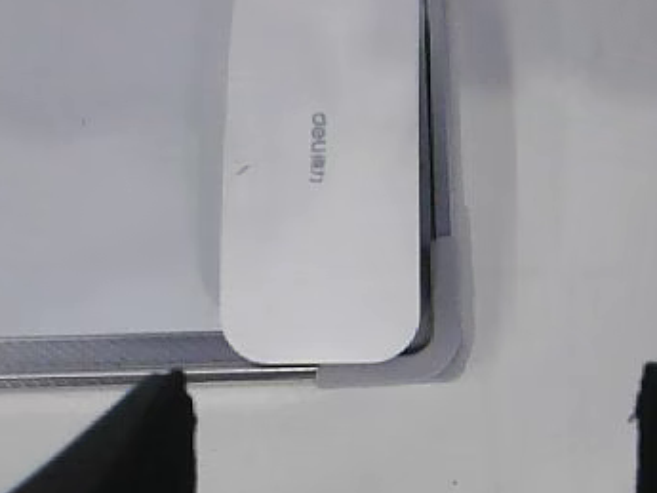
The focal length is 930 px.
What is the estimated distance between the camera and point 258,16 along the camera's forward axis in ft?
1.02

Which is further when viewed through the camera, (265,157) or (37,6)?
(37,6)

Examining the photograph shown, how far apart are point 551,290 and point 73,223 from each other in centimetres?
16.3

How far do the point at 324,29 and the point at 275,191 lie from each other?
0.186 ft

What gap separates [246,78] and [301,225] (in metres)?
0.05

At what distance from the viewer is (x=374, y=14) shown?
30.3 cm

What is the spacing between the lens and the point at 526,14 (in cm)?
32.3

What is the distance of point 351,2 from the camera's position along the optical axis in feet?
1.00

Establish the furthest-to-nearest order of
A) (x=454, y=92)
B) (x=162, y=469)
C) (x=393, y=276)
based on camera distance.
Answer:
(x=454, y=92) > (x=393, y=276) > (x=162, y=469)

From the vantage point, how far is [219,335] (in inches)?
12.15

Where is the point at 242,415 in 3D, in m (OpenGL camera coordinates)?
(-0.028, -0.056, -0.312)

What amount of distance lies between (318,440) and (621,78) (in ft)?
0.53

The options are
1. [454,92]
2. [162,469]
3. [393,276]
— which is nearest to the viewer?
[162,469]

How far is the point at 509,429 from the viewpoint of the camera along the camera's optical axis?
11.85 inches

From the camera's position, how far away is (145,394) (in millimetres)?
111

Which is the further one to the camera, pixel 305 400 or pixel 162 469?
pixel 305 400

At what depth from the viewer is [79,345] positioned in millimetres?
311

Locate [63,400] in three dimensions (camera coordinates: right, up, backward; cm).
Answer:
(-8.6, -5.1, -32.0)

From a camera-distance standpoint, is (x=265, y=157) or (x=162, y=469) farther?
(x=265, y=157)

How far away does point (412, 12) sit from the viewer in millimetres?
301

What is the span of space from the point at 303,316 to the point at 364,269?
0.02 m

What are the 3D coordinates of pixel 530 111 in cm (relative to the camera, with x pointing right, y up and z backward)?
(7.0, 4.7, -31.7)

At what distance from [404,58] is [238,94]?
2.16 inches
